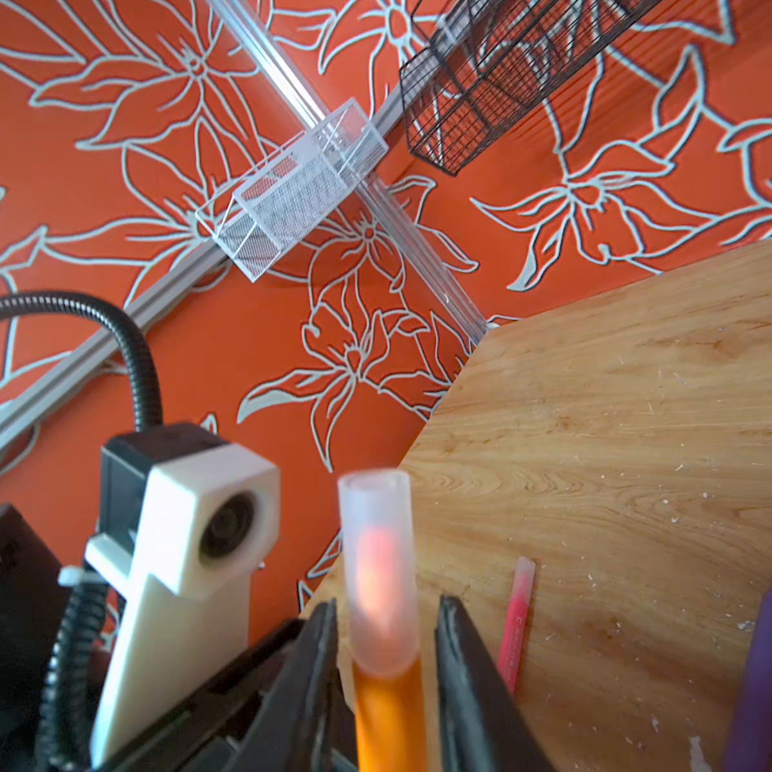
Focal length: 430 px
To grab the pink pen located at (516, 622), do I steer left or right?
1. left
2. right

2. right

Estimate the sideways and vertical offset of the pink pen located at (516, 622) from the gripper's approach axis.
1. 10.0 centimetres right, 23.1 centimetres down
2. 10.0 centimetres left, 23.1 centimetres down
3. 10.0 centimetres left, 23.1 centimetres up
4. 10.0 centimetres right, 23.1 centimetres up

1. 10.0 centimetres right, 23.1 centimetres down

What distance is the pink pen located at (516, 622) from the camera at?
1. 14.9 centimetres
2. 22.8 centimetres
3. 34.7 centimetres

3. 34.7 centimetres

